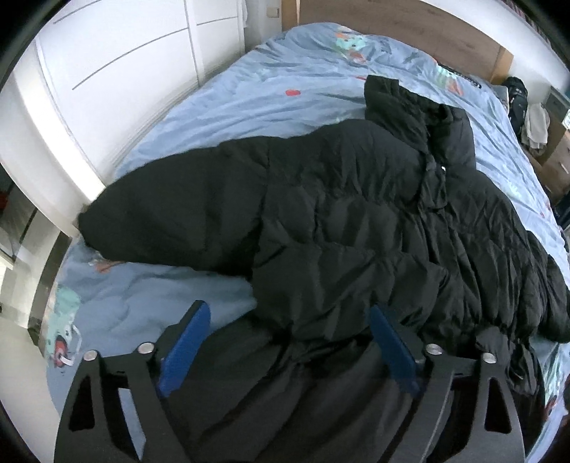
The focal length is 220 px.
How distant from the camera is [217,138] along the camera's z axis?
36.9 cm

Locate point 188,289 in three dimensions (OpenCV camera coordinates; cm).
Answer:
(-11.7, 5.6, 23.4)

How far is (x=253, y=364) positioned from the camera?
0.156 meters

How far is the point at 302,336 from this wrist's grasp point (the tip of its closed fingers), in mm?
56

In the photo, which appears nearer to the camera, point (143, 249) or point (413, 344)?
point (413, 344)

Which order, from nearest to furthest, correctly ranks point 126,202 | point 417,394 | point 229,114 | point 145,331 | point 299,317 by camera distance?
point 417,394
point 299,317
point 145,331
point 126,202
point 229,114

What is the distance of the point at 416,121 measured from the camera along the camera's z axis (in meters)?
0.294

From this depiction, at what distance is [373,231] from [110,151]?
0.814 metres

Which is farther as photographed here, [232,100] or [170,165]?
[232,100]

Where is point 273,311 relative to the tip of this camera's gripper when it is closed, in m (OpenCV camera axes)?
(-0.012, 0.022, 0.042)

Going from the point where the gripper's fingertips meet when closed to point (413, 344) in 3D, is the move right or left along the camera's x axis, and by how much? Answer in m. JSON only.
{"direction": "right", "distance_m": 0.049}

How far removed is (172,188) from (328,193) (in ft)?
0.659

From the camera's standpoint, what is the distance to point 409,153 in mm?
278

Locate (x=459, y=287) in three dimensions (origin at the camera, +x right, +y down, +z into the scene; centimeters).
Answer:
(18.4, 4.9, 17.9)

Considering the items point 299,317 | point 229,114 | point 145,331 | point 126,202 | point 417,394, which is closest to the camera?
point 417,394

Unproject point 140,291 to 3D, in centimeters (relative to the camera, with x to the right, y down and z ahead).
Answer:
(-19.1, 6.4, 23.2)

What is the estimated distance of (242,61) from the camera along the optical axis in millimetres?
621

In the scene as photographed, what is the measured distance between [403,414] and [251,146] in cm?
36.0

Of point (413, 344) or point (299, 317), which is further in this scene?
point (299, 317)

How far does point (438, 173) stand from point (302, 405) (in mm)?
334

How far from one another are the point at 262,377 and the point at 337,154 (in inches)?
10.40

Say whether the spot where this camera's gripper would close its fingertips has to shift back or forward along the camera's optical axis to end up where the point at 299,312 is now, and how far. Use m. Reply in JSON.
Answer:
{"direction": "forward", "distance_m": 0.039}

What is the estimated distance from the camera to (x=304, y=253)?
194mm

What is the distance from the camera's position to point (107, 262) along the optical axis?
0.249 metres

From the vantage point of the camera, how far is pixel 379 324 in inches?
3.66

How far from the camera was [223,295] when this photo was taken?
0.231 m

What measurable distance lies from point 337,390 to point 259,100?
547mm
